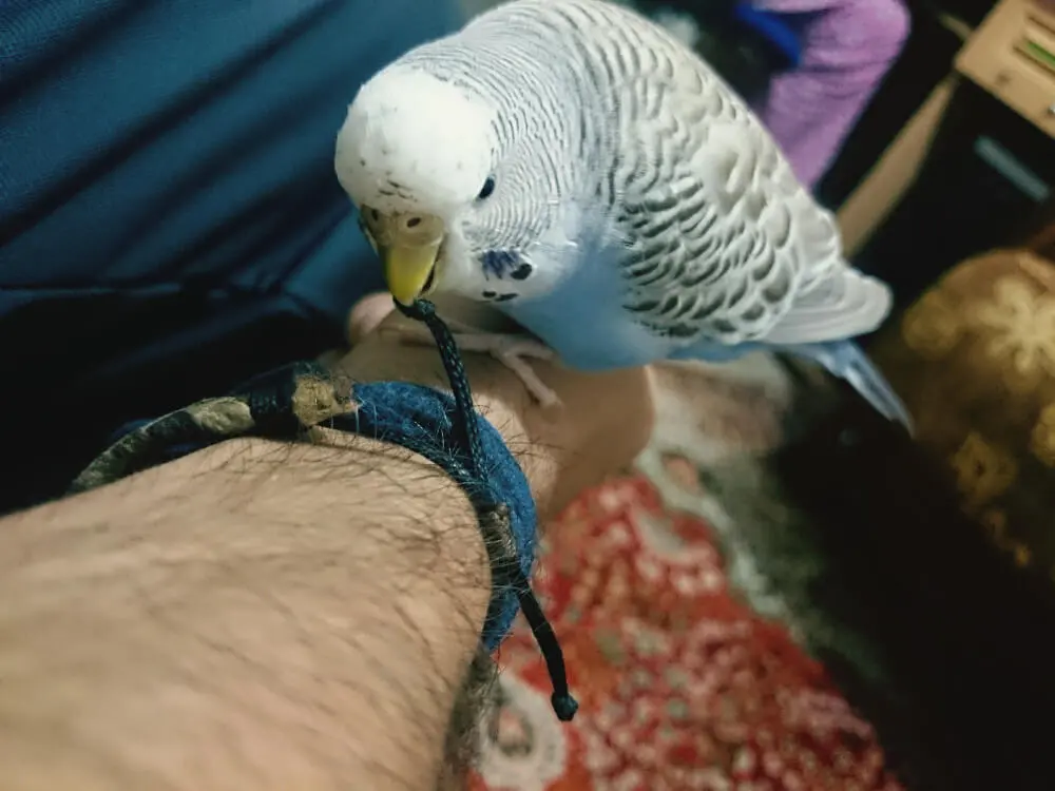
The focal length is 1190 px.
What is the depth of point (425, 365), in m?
0.216
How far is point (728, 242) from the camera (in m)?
0.223
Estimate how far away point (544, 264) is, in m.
0.197
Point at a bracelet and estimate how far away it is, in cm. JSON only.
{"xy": [383, 423], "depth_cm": 17.5}
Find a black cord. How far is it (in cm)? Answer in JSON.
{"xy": [476, 455], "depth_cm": 17.4}
